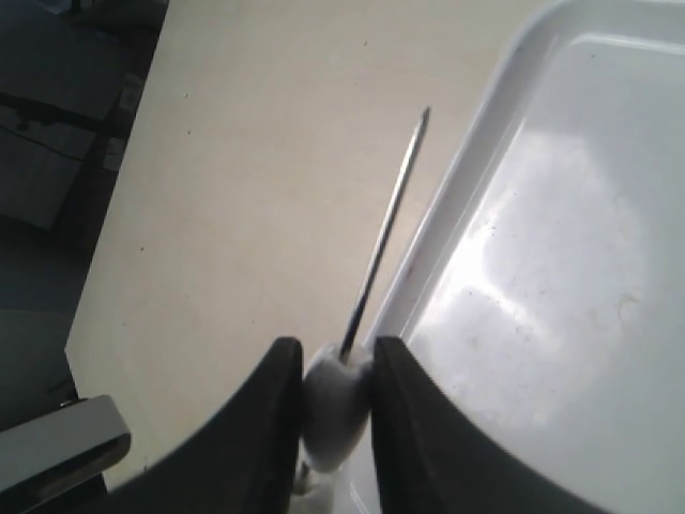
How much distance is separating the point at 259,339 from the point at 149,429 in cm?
19.2

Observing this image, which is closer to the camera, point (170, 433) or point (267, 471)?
point (267, 471)

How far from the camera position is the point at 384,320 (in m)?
0.26

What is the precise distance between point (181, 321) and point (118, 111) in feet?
4.18

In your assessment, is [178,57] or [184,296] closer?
[184,296]

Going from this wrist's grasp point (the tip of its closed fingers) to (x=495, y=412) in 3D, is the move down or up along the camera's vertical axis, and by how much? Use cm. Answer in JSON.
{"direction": "down", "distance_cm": 3.7}

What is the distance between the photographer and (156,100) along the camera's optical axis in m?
0.68

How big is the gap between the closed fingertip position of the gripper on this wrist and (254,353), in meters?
0.25

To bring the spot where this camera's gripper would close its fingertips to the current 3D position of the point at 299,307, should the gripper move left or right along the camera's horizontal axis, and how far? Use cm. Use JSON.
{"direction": "left", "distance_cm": 2.6}

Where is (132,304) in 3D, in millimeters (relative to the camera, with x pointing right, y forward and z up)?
(-230, 585, -77)

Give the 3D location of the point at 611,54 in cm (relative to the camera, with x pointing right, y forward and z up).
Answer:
(10.0, 19.8, 6.7)

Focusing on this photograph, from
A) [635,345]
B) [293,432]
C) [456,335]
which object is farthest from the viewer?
[456,335]

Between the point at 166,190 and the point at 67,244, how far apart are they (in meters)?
1.38

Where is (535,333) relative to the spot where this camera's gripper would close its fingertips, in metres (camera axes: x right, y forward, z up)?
(0.073, 0.078, -0.005)

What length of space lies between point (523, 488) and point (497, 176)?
7.02 inches

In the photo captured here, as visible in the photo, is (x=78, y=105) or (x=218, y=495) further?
(x=78, y=105)

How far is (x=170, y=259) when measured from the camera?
52.2 cm

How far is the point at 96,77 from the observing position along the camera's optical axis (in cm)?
154.4

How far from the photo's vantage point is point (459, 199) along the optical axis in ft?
0.79

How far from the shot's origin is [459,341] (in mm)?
225

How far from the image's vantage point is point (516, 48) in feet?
0.74

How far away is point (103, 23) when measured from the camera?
1.53 metres

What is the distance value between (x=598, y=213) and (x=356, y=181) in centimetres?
14.7

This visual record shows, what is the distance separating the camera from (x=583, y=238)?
7.52 inches

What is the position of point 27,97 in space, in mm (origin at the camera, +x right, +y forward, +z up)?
(-813, 1380, 354)

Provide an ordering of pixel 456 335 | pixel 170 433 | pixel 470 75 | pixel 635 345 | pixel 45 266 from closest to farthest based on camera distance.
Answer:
pixel 635 345
pixel 456 335
pixel 470 75
pixel 170 433
pixel 45 266

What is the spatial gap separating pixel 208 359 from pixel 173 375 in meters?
0.07
